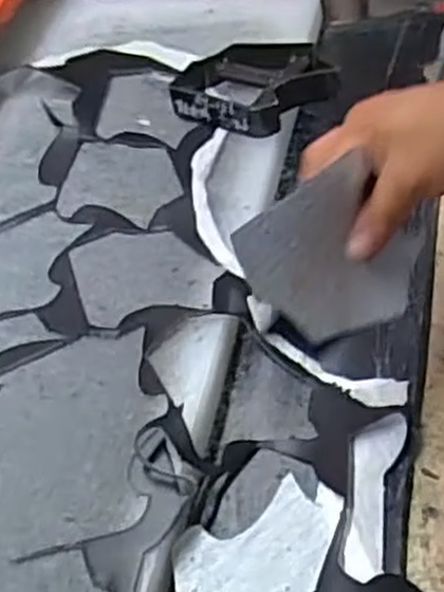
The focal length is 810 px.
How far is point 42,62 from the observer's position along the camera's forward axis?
85.9cm

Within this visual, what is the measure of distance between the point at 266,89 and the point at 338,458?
376 millimetres

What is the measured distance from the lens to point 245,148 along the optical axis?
0.722 metres

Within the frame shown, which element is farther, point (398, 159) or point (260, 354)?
point (260, 354)

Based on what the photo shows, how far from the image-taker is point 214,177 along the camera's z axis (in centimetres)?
70.2

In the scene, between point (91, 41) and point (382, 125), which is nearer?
point (382, 125)

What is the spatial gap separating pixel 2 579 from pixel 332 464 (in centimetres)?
21.5

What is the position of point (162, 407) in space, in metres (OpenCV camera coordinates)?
(-0.040, 0.075, 0.548)

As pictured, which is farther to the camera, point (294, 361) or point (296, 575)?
point (294, 361)

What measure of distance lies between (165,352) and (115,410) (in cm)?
5.6

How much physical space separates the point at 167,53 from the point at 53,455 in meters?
0.474

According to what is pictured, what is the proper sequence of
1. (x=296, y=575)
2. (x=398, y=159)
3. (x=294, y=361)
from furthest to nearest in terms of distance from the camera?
(x=294, y=361), (x=296, y=575), (x=398, y=159)

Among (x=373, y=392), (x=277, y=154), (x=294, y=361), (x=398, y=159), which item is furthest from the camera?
(x=277, y=154)

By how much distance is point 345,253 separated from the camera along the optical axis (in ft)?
1.480

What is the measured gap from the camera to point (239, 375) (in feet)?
1.994

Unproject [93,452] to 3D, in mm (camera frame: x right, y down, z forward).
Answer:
(-84, 104, 543)

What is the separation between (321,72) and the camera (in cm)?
74.2

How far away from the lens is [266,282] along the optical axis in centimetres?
42.8

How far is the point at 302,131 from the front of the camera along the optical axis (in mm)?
797

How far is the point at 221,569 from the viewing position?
19.60 inches

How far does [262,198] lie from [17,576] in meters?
0.355

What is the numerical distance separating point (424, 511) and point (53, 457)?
0.808 feet

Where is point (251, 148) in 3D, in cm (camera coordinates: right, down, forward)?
(2.7, -13.0, 72.2)
